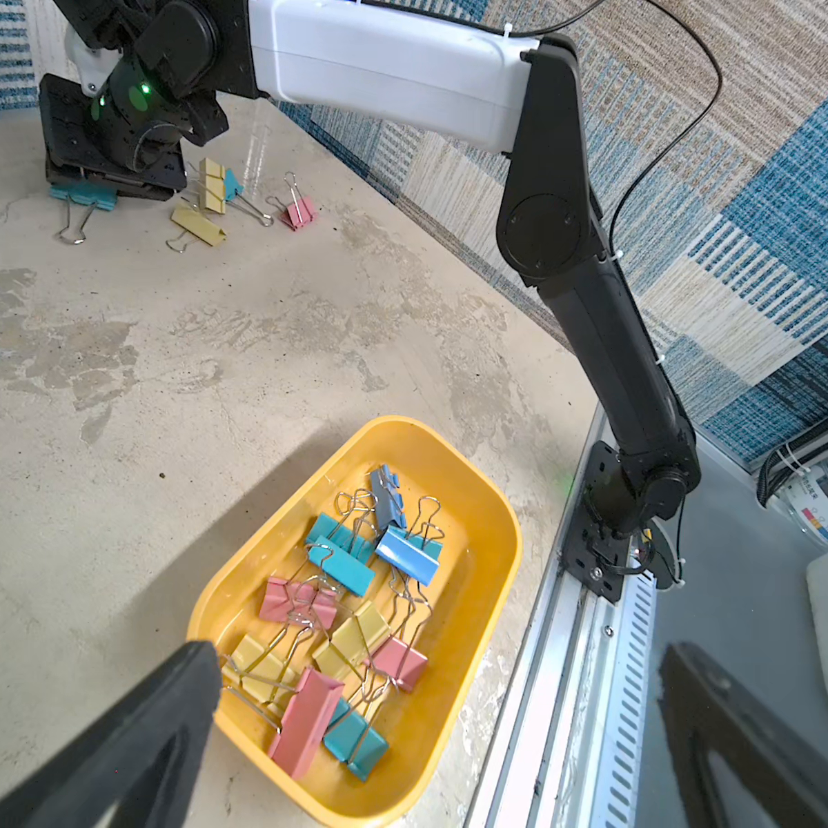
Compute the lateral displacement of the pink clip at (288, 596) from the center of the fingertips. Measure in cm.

10.8 left

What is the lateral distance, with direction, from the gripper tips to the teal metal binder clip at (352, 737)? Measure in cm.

5.7 left

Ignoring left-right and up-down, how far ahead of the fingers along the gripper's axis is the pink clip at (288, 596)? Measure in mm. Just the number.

169

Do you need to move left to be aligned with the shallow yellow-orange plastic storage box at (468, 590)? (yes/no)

no

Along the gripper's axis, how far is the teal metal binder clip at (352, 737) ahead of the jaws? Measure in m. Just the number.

0.109

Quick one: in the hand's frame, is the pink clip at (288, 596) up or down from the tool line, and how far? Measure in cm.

17.2 down

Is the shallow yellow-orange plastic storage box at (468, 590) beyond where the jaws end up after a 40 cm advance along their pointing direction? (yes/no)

no

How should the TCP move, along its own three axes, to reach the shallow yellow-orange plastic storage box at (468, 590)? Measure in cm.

2.0 right, 22.2 down and 21.9 forward

